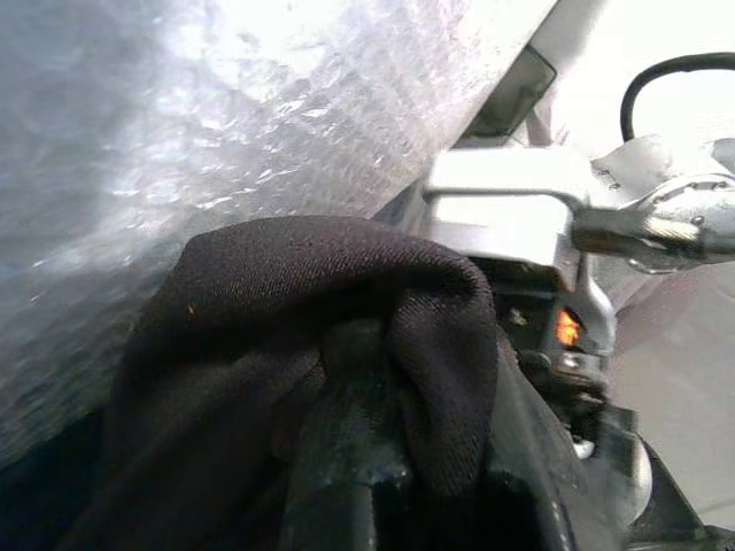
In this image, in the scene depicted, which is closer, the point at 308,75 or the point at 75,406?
the point at 308,75

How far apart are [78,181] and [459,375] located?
6.7 centimetres

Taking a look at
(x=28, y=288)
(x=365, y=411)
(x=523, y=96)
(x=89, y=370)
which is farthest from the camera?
(x=523, y=96)

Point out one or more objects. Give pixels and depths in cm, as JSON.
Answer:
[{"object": "dark garment", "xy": [287, 310], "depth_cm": 8.0}]

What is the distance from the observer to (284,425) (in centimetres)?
9.4

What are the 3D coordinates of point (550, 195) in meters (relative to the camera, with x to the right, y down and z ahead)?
(0.043, -0.018, 0.107)

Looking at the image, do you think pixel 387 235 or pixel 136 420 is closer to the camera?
pixel 387 235

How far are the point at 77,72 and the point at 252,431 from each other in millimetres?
69

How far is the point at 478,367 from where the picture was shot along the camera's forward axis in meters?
0.063

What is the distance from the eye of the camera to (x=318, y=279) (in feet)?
0.248

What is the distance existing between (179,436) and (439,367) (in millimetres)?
60

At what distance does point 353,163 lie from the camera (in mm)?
130

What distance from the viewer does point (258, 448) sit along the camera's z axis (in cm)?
9.7

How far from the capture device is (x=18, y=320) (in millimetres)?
90

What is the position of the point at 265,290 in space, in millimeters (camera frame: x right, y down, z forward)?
(-17, 3, 79)

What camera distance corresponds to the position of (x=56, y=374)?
0.377ft

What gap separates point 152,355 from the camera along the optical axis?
9.2 cm

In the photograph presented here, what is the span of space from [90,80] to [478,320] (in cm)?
6.4
